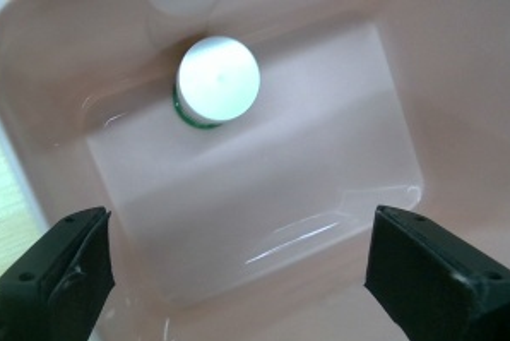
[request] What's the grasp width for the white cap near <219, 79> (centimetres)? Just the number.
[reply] 4
